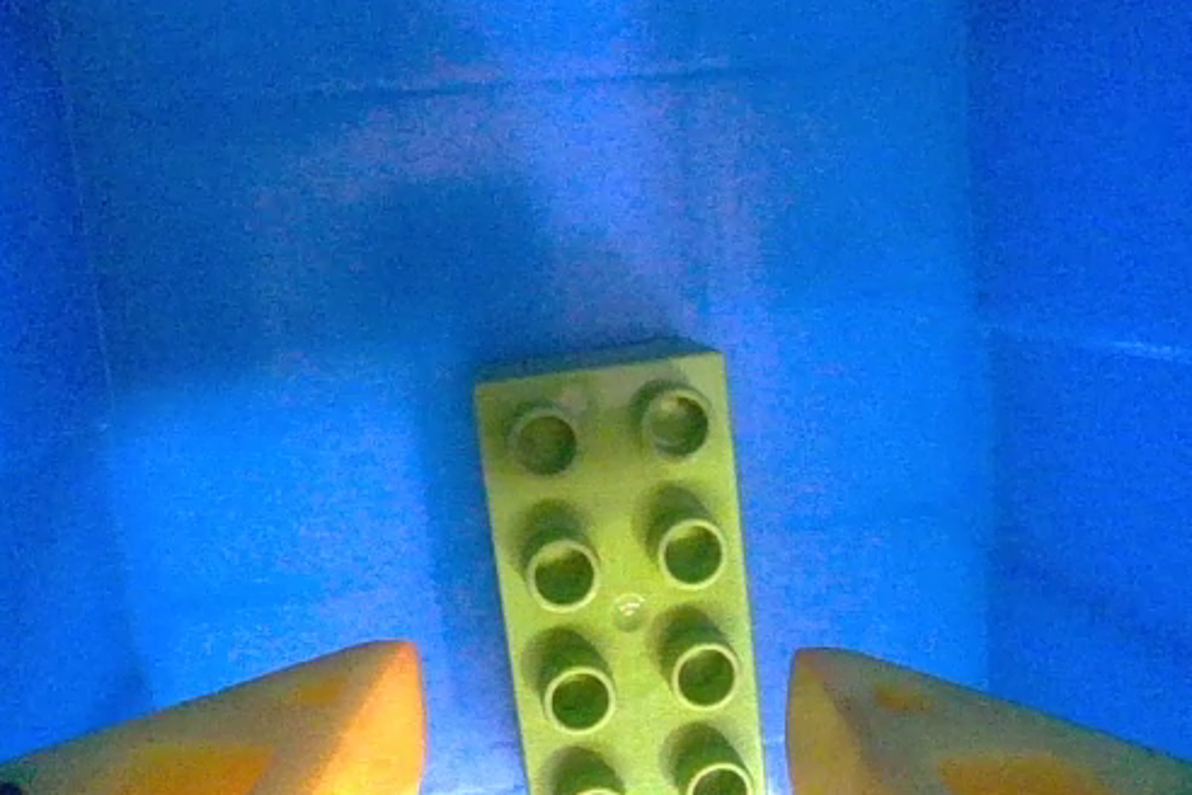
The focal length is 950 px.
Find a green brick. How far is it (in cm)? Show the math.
Location: (609, 459)
Opposite edges: (505, 614), (745, 582)
Size in pixels = √((745 − 505)² + (614 − 582)²) = 242 px
Actual size ≈ 3.0 cm
Depth = focal length × actual size / size in pixels = 950 × 3.0 / 242 = 11.8 cm
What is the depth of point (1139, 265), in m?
0.109
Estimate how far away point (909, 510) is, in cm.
14.1
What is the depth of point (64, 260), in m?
0.115
